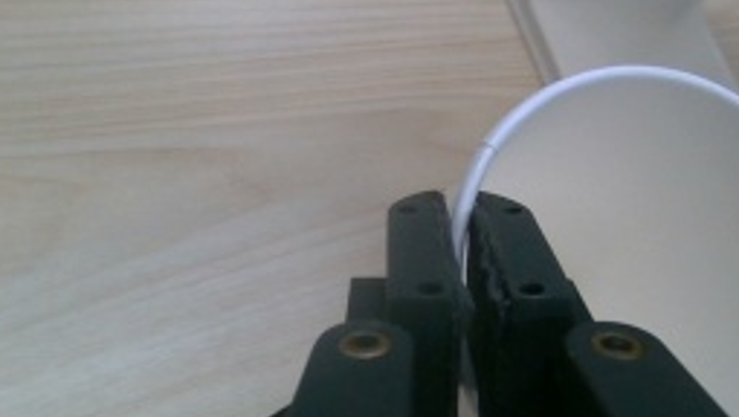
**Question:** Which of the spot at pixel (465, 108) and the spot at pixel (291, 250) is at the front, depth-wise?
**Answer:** spot at pixel (291, 250)

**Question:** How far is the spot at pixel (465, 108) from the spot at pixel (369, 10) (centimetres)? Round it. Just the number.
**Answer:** 5

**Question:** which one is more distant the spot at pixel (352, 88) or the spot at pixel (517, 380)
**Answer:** spot at pixel (352, 88)

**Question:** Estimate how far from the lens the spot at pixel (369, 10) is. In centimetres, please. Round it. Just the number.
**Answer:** 25

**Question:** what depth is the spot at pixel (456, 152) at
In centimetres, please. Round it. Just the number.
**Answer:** 23

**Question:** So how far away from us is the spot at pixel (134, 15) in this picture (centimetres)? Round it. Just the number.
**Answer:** 21

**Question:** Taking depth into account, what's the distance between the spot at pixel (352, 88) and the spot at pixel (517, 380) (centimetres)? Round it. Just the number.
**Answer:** 16

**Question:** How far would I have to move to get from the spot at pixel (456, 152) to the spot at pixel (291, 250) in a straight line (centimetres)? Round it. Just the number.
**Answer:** 7

